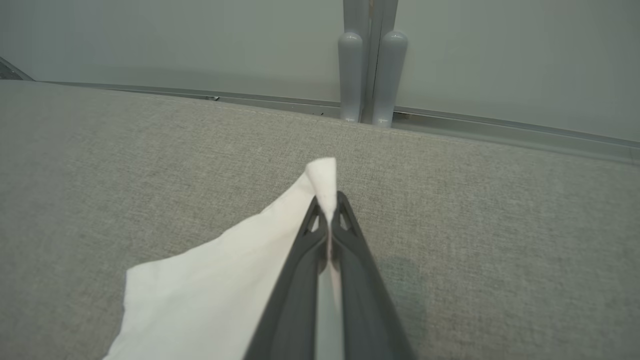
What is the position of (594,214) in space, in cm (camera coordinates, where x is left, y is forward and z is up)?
(-15.8, 13.4, -2.0)

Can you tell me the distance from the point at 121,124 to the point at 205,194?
0.344 feet

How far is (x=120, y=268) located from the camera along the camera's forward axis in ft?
0.423

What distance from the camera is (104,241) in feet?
0.446

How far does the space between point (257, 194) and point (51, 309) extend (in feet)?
0.402

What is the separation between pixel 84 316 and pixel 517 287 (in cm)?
21.8

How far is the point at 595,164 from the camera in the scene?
0.154 metres

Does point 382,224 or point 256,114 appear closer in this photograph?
point 382,224

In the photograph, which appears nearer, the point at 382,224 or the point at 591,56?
the point at 382,224

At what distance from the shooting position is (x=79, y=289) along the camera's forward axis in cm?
12.5

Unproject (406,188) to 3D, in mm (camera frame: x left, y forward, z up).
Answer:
(-52, 147, -5)

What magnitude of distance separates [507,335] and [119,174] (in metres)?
0.234

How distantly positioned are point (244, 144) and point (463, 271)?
0.151 meters

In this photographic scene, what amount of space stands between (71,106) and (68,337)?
0.182 metres

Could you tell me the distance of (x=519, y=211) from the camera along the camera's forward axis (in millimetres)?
136

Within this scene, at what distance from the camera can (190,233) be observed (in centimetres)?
13.6

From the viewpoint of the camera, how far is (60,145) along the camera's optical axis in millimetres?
171

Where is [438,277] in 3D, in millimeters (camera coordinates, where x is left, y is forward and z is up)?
(-60, 123, -49)

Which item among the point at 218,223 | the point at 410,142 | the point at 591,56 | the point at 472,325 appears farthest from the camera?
the point at 591,56

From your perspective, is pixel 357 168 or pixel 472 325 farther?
pixel 357 168

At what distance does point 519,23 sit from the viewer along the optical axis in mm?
262

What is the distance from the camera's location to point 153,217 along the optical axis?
141 millimetres

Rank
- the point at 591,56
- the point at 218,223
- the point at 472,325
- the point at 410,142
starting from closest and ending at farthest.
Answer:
the point at 472,325 → the point at 218,223 → the point at 410,142 → the point at 591,56
